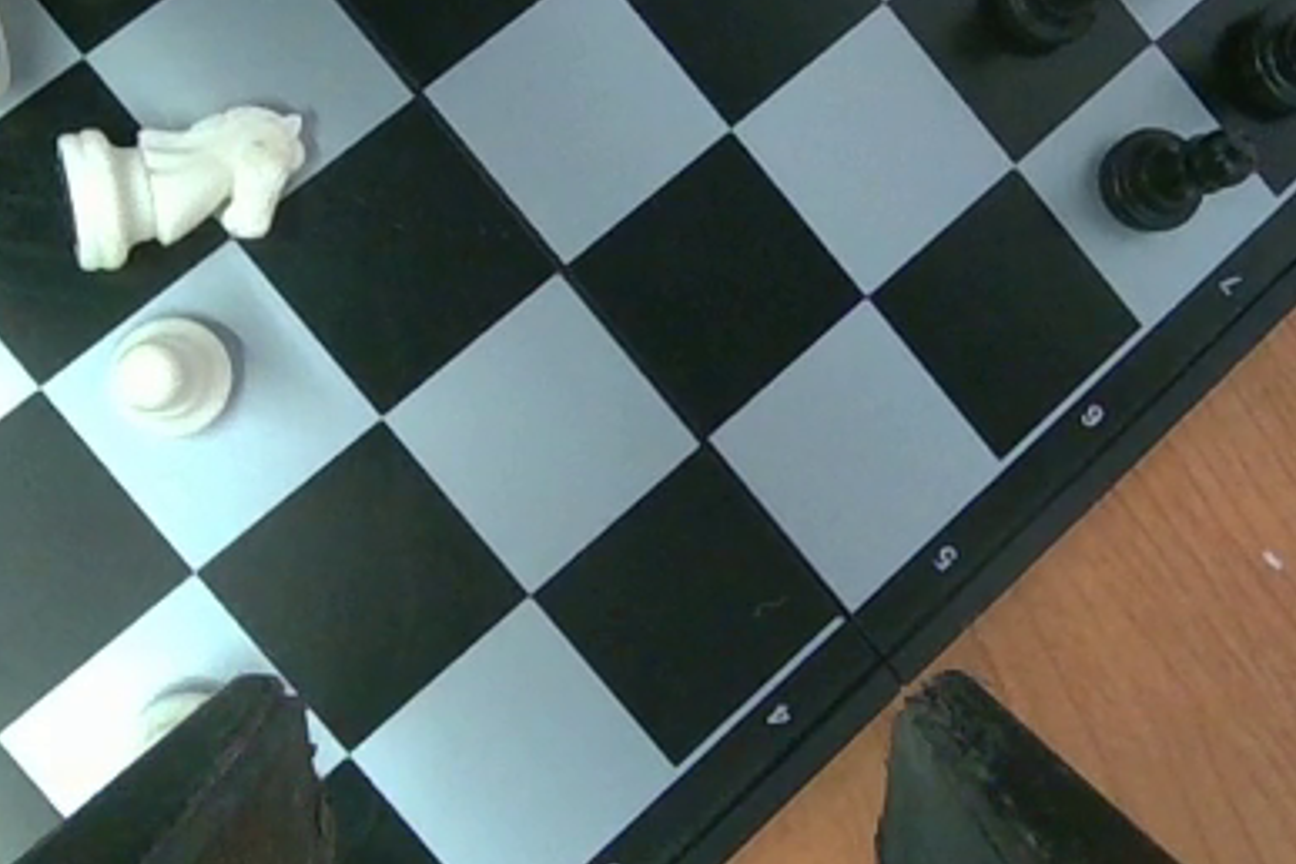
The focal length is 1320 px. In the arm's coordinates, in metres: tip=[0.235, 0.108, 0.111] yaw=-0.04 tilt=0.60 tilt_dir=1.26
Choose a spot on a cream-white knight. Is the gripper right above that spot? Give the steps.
Cream-white knight: at (226, 172)
Spot straight below the gripper: (488, 605)
Offset right in the image ≈ -0.036 m
Offset up in the image ≈ 0.057 m
Image right, in the arm's axes = (cos(yaw), sin(yaw)) = (cos(-0.04), sin(-0.04)) = (0.999, -0.040)
Image up, in the arm's axes = (-sin(yaw), cos(yaw)) = (0.040, 0.999)
Move = offset right × image right + offset up × image up = -0.036 × (0.999, -0.040) + 0.057 × (0.040, 0.999) = (-0.034, 0.058) m
Target = tip + move = (0.235, 0.108) + (-0.034, 0.058) = (0.201, 0.166) m
Length of the move = √((-0.034)² + 0.058²) = 0.067 m
Lined up (within 0.02 m)? 0.067 ≥ 0.02, so no
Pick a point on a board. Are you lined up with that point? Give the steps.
Board: at (694, 323)
Spot straight below the gripper: (488, 605)
Offset right in the image ≈ 0.028 m
Offset up in the image ≈ 0.039 m
Image right, in the arm's axes = (cos(yaw), sin(yaw)) = (cos(-0.04), sin(-0.04)) = (0.999, -0.040)
Image up, in the arm's axes = (-sin(yaw), cos(yaw)) = (0.040, 0.999)
Move = offset right × image right + offset up × image up = 0.028 × (0.999, -0.040) + 0.039 × (0.040, 0.999) = (0.030, 0.038) m
Target = tip + move = (0.235, 0.108) + (0.030, 0.038) = (0.265, 0.146) m
Length of the move = √(0.030² + 0.038²) = 0.048 m
Lined up (within 0.02 m)? 0.048 ≥ 0.02, so no
